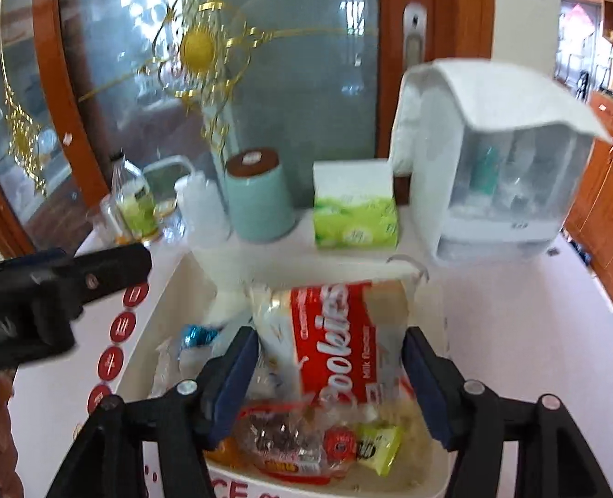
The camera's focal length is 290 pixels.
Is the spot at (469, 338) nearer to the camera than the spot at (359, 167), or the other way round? The spot at (469, 338)
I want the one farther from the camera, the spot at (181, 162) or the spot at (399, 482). The spot at (181, 162)
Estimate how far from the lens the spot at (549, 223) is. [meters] 0.308 m
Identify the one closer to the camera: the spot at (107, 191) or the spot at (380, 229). The spot at (380, 229)
